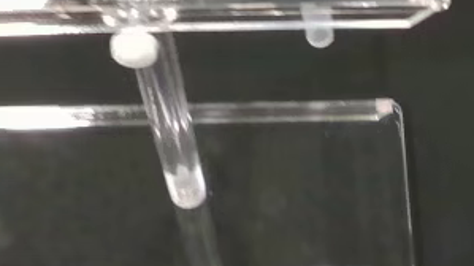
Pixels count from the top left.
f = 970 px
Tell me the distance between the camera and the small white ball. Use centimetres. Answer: Approx. 30.1 centimeters.
